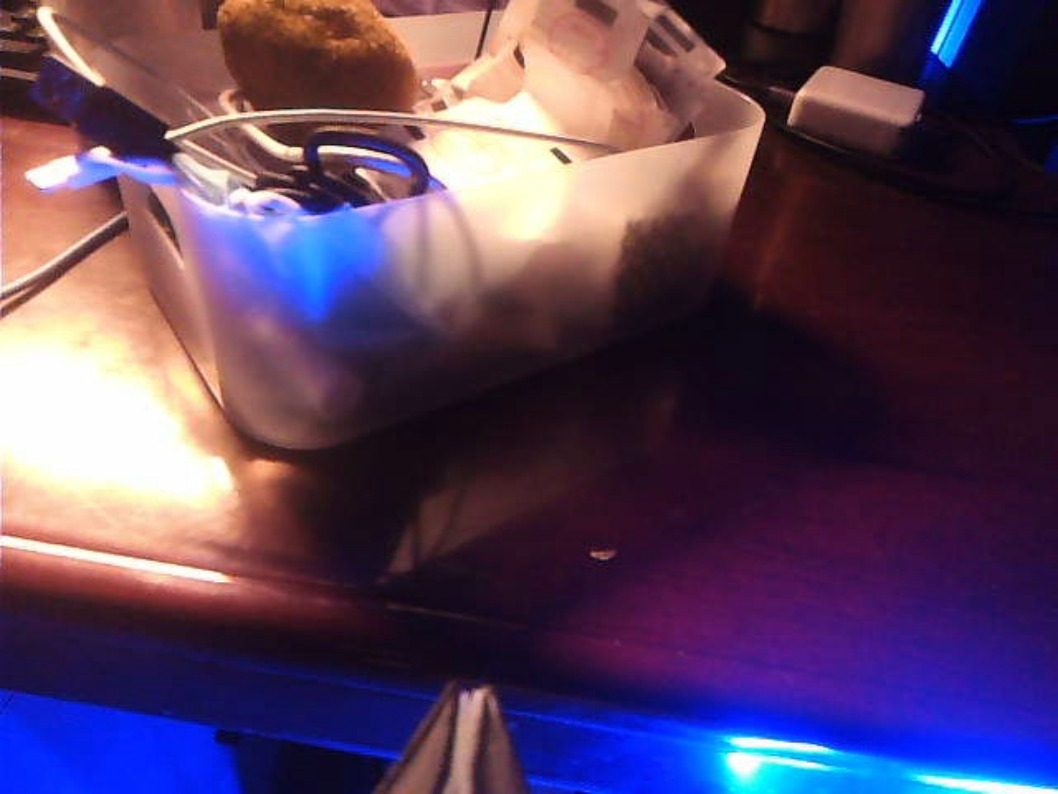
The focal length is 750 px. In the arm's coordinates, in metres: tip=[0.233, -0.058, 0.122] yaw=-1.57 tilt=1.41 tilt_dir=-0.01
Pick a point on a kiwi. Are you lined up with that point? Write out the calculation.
Kiwi: pixel (318, 50)
Spot straight below the gripper: below the image
Gap right in the image ~ -0.072 m
Gap up in the image ~ 0.220 m
Image right, in the arm's axes = (cos(yaw), sin(yaw)) = (cos(-1.57), sin(-1.57)) = (0.001, -1.000)
Image up, in the arm's axes = (-sin(yaw), cos(yaw)) = (1.000, 0.001)
Move = gap right * image right + gap up * image up = -0.072 * (0.001, -1.000) + 0.220 * (1.000, 0.001) = (0.220, 0.072) m
Goal = tip + move = (0.233, -0.058) + (0.220, 0.072) = (0.453, 0.014) m
Distance to move = sqrt(0.220**2 + 0.072**2) = 0.231 m
Lined up (within 0.02 m)? 0.231 >= 0.02, so no
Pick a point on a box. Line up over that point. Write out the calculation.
Box: pixel (496, 280)
Spot straight below the gripper: below the image
Gap right in the image ~ -0.006 m
Gap up in the image ~ 0.165 m
Image right, in the arm's axes = (cos(yaw), sin(yaw)) = (cos(-1.57), sin(-1.57)) = (0.001, -1.000)
Image up, in the arm's axes = (-sin(yaw), cos(yaw)) = (1.000, 0.001)
Move = gap right * image right + gap up * image up = -0.006 * (0.001, -1.000) + 0.165 * (1.000, 0.001) = (0.165, 0.006) m
Goal = tip + move = (0.233, -0.058) + (0.165, 0.006) = (0.398, -0.052) m
Distance to move = sqrt(0.165**2 + 0.006**2) = 0.165 m
Lined up before moving (within 0.02 m)? 0.165 >= 0.02, so no
